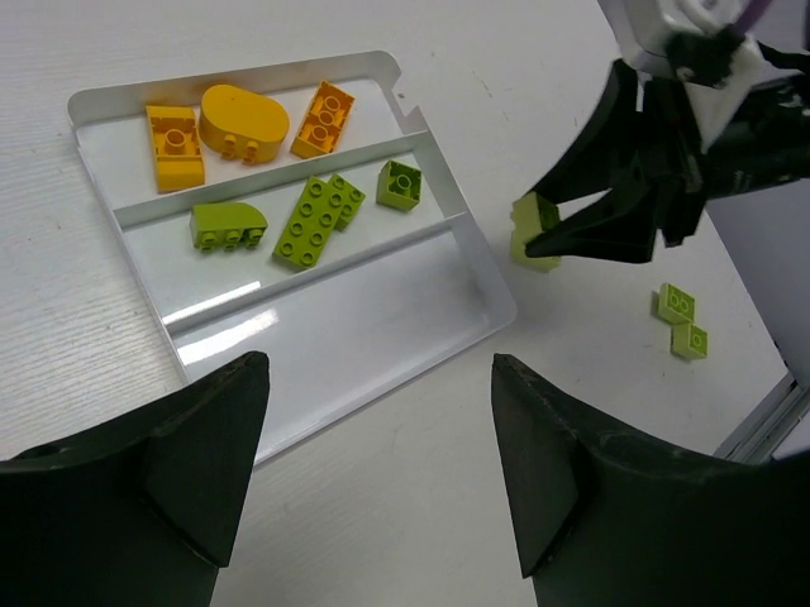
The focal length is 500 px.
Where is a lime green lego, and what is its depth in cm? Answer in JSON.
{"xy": [220, 224], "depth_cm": 33.7}
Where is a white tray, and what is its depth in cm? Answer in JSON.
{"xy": [406, 290], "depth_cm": 42.3}
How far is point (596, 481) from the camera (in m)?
0.070
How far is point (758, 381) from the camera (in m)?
0.616
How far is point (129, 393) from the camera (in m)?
0.317
